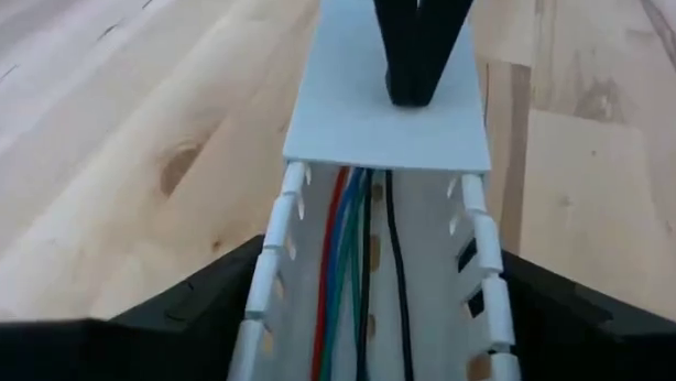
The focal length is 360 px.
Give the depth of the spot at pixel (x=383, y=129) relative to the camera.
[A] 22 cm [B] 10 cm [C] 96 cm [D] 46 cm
B
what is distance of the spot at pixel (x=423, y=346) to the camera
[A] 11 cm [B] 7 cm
A
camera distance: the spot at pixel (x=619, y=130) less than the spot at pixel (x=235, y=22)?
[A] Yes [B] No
A
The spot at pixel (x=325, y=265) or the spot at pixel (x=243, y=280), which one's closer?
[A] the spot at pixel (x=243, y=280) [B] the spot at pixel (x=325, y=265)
A
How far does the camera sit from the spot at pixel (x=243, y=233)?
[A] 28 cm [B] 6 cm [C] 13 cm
C
